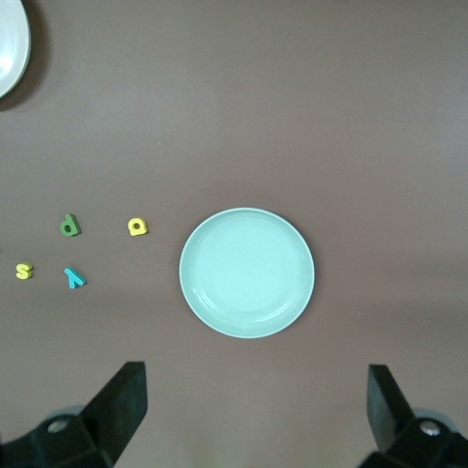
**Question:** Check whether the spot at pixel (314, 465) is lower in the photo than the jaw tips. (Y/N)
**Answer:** Y.

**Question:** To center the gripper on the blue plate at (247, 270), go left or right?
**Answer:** For the blue plate at (247, 270), it's left.

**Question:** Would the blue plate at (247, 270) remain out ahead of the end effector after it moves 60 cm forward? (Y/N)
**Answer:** N

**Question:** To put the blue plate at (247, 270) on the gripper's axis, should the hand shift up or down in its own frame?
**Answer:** The gripper should go down.

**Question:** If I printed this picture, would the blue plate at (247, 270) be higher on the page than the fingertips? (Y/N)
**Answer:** Y.

